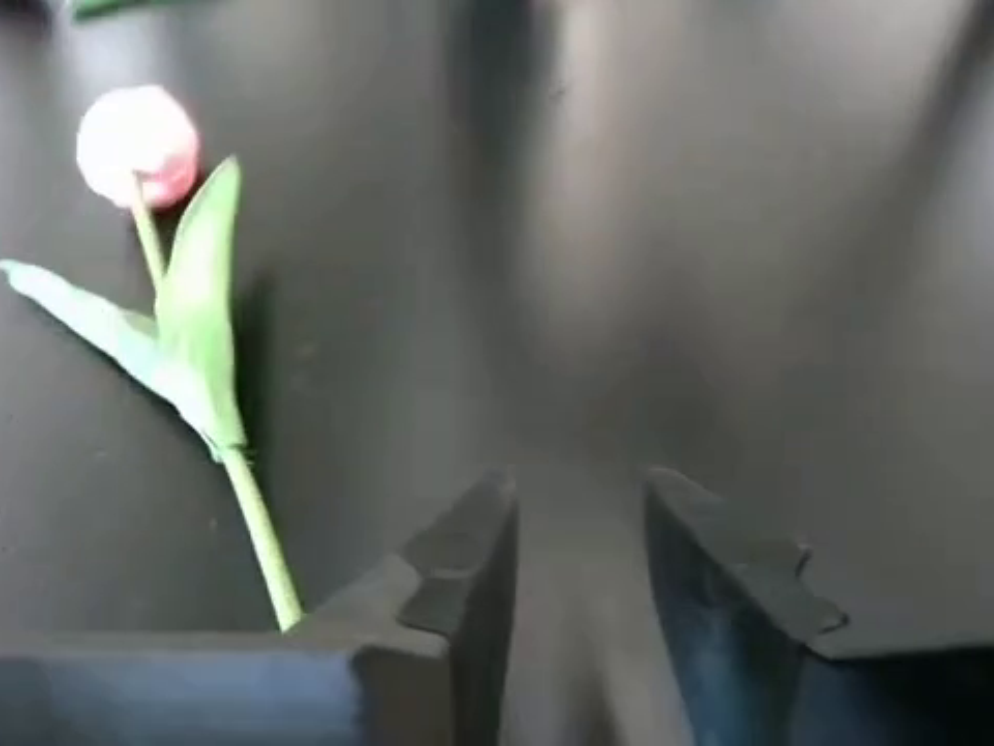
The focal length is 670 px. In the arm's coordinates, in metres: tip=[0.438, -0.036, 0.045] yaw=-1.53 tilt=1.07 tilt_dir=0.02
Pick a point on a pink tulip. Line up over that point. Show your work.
Pink tulip: at (135, 127)
Going straight down, the gripper lands at: (561, 607)
Gap right in the image ≈ -0.132 m
Gap up in the image ≈ 0.141 m
Image right, in the arm's axes = (cos(yaw), sin(yaw)) = (cos(-1.53), sin(-1.53)) = (0.041, -0.999)
Image up, in the arm's axes = (-sin(yaw), cos(yaw)) = (0.999, 0.041)
Move = gap right × image right + gap up × image up = -0.132 × (0.041, -0.999) + 0.141 × (0.999, 0.041) = (0.135, 0.138) m
Goal = tip + move = (0.438, -0.036) + (0.135, 0.138) = (0.573, 0.102) m
Distance to move = √(0.135² + 0.138²) = 0.193 m
Lined up before moving (within 0.02 m)? 0.193 ≥ 0.02, so no
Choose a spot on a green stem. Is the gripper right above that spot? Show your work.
Green stem: at (264, 539)
Going straight down, the gripper lands at: (561, 607)
Gap right in the image ≈ -0.066 m
Gap up in the image ≈ 0.012 m
Image right, in the arm's axes = (cos(yaw), sin(yaw)) = (cos(-1.53), sin(-1.53)) = (0.041, -0.999)
Image up, in the arm's axes = (-sin(yaw), cos(yaw)) = (0.999, 0.041)
Move = gap right × image right + gap up × image up = -0.066 × (0.041, -0.999) + 0.012 × (0.999, 0.041) = (0.009, 0.066) m
Goal = tip + move = (0.438, -0.036) + (0.009, 0.066) = (0.447, 0.030) m
Distance to move = √(0.009² + 0.066²) = 0.067 m
Lined up (within 0.02 m)? 0.067 ≥ 0.02, so no
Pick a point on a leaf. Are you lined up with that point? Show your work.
Leaf: at (195, 334)
Going straight down, the gripper lands at: (561, 607)
Gap right in the image ≈ -0.093 m
Gap up in the image ≈ 0.062 m
Image right, in the arm's axes = (cos(yaw), sin(yaw)) = (cos(-1.53), sin(-1.53)) = (0.041, -0.999)
Image up, in the arm's axes = (-sin(yaw), cos(yaw)) = (0.999, 0.041)
Move = gap right × image right + gap up × image up = -0.093 × (0.041, -0.999) + 0.062 × (0.999, 0.041) = (0.058, 0.095) m
Goal = tip + move = (0.438, -0.036) + (0.058, 0.095) = (0.496, 0.059) m
Distance to move = √(0.058² + 0.095²) = 0.111 m
Lined up (within 0.02 m)? 0.111 ≥ 0.02, so no
